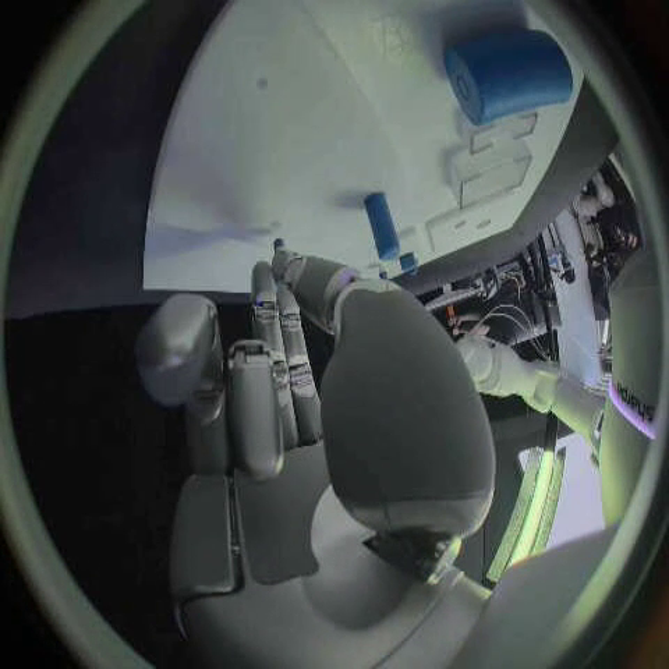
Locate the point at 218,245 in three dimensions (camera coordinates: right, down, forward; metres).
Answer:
(-0.095, -0.059, 0.135)

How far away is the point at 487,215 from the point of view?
17.5 centimetres

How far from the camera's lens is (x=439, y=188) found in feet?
0.440

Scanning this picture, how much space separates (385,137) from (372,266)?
198 millimetres

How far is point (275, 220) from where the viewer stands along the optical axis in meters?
0.136

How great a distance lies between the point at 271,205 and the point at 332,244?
0.288 ft

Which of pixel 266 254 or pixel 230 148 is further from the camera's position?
pixel 266 254

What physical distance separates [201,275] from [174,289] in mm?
38

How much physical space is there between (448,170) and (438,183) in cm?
1.4

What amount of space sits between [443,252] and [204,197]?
13.89 inches

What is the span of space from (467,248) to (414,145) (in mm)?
320

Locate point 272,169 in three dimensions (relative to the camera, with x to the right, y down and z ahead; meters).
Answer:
(-0.034, -0.078, 0.092)

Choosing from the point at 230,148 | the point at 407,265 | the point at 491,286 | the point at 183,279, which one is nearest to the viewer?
the point at 230,148

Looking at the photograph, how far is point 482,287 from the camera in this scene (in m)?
1.273

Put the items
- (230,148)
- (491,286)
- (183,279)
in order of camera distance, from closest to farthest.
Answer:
1. (230,148)
2. (183,279)
3. (491,286)

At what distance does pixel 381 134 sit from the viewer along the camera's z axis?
0.277ft

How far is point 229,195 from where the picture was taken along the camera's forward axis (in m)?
0.096

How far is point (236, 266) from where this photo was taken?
0.577 feet

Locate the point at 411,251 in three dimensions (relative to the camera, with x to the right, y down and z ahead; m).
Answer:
(0.120, -0.096, 0.251)

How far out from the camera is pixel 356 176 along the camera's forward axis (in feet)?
0.372

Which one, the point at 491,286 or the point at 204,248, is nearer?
the point at 204,248

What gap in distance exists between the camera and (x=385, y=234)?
0.115 metres
